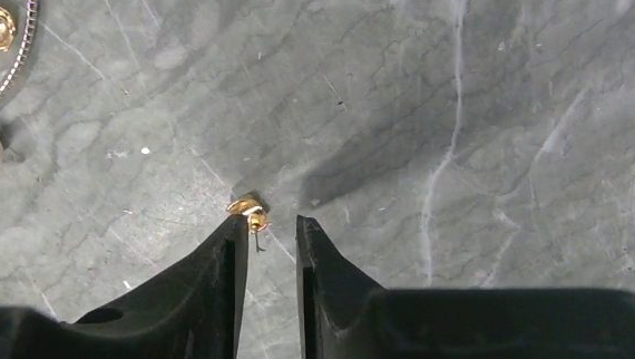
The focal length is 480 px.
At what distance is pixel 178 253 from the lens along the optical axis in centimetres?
16.8

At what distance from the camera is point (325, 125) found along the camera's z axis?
147 mm

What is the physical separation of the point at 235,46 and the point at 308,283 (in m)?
0.072

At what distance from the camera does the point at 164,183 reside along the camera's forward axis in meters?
0.154

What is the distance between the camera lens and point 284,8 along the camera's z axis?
12.9cm

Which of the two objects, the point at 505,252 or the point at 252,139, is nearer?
the point at 252,139

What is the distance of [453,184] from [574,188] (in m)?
0.040

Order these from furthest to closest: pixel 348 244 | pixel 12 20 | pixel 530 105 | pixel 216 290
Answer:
pixel 348 244 → pixel 530 105 → pixel 12 20 → pixel 216 290

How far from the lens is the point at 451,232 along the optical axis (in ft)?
0.554

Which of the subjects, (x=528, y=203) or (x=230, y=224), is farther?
(x=528, y=203)

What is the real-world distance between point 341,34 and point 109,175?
0.279 feet

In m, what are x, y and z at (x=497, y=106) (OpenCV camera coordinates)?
(0.053, -0.022, 0.147)

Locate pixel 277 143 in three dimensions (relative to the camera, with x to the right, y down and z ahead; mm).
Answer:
(-12, -11, 149)

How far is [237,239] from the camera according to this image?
5.18 inches

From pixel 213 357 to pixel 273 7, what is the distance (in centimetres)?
8.9

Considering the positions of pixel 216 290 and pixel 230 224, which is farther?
pixel 230 224

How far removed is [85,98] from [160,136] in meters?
0.024

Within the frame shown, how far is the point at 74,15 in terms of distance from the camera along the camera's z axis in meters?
0.127

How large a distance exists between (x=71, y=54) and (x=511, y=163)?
0.449ft

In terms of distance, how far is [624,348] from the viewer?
0.110 ft

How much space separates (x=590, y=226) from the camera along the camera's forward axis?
171 millimetres

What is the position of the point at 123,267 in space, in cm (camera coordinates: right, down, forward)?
(-7.0, 3.1, 17.0)

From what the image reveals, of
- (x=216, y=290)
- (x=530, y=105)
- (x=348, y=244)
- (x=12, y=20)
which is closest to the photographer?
(x=216, y=290)
